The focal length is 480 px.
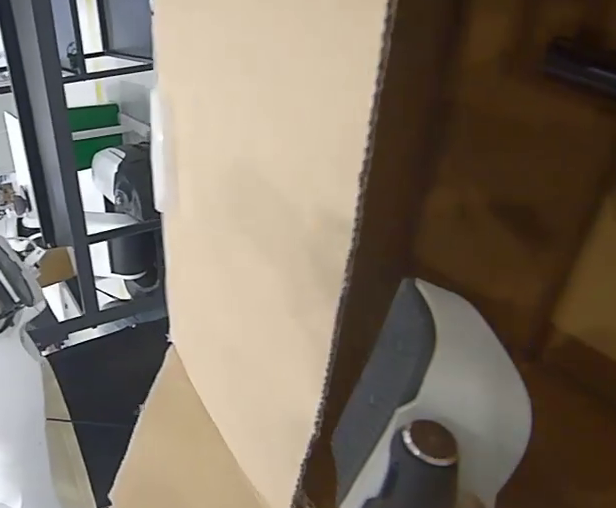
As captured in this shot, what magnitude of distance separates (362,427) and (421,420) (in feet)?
0.043

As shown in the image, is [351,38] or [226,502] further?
[226,502]

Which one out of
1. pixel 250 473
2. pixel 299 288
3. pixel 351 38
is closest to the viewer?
pixel 351 38

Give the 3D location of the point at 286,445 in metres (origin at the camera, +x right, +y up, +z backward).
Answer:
(-0.007, -0.064, -0.160)

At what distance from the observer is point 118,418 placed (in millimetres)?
812

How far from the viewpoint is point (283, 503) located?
17.0cm

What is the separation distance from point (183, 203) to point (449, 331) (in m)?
0.118

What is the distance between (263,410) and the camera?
168 millimetres

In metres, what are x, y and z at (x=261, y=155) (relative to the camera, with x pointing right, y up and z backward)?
(-0.012, 0.025, -0.131)

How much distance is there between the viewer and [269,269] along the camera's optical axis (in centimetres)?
14.3

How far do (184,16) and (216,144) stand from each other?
41 mm

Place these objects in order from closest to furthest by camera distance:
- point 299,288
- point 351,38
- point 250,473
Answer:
point 351,38
point 299,288
point 250,473

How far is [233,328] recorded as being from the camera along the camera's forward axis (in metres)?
0.174

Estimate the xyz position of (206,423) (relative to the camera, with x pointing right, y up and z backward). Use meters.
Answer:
(-0.045, -0.080, -0.216)

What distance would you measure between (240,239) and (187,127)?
0.045 metres

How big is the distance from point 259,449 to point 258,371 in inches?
1.35

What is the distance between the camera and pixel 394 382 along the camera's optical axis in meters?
0.090

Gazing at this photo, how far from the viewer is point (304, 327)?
136 millimetres

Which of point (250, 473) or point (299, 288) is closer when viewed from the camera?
point (299, 288)

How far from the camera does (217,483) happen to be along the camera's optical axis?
0.206 meters

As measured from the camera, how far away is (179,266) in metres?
0.204

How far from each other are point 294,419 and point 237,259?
53mm
